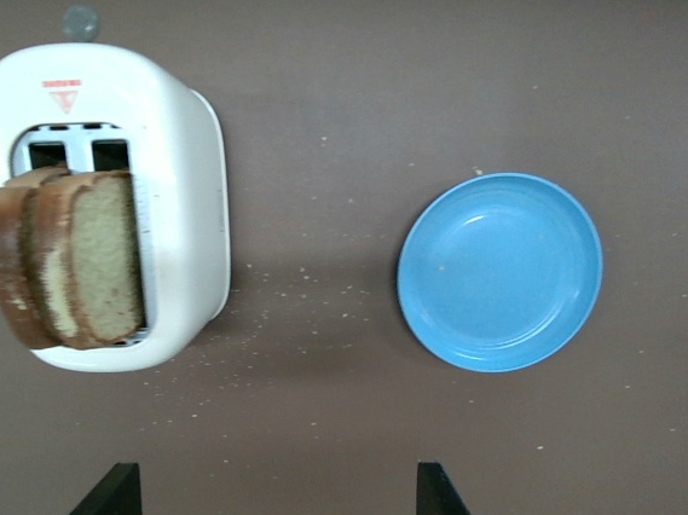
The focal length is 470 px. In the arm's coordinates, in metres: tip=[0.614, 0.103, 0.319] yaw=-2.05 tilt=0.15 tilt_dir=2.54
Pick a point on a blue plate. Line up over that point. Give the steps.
Blue plate: at (501, 266)
Where the gripper would land: (305, 280)
Error right in the image ≈ 0.198 m
Error up in the image ≈ 0.013 m
Image right, in the arm's axes = (cos(yaw), sin(yaw)) = (cos(-2.05), sin(-2.05)) = (-0.461, -0.887)
Image up, in the arm's axes = (-sin(yaw), cos(yaw)) = (0.887, -0.461)
Move = error right × image right + error up × image up = 0.198 × (-0.461, -0.887) + 0.013 × (0.887, -0.461) = (-0.080, -0.182) m
Goal = tip + move = (0.614, 0.103) + (-0.080, -0.182) = (0.534, -0.079) m
Distance to move = √((-0.080)² + (-0.182)²) = 0.199 m
Lined up before the move (within 0.02 m)? 0.199 ≥ 0.02, so no
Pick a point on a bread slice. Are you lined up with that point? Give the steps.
Bread slice: at (84, 235)
Where the gripper would land: (305, 280)
Error right in the image ≈ -0.117 m
Error up in the image ≈ 0.072 m
Image right, in the arm's axes = (cos(yaw), sin(yaw)) = (cos(-2.05), sin(-2.05)) = (-0.461, -0.887)
Image up, in the arm's axes = (-sin(yaw), cos(yaw)) = (0.887, -0.461)
Move = error right × image right + error up × image up = -0.117 × (-0.461, -0.887) + 0.072 × (0.887, -0.461) = (0.118, 0.071) m
Goal = tip + move = (0.614, 0.103) + (0.118, 0.071) = (0.732, 0.174) m
Distance to move = √(0.118² + 0.071²) = 0.138 m
Lined up (within 0.02 m)? 0.138 ≥ 0.02, so no
